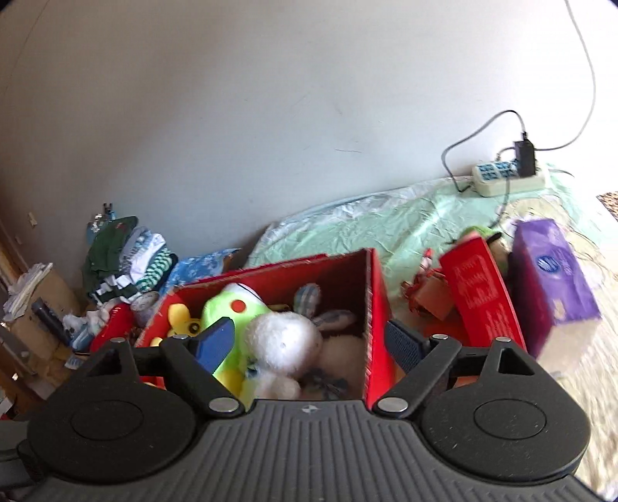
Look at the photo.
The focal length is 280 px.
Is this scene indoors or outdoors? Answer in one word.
Indoors
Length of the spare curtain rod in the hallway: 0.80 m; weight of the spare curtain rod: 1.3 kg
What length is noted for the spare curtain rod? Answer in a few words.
0.80 m
Q: distance between the spot at (282,340) and the pale green sheet at (386,220)?
About 0.393 meters.
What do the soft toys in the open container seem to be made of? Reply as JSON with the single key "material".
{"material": "plush fabric"}
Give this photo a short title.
Robot gripper facing household clutter
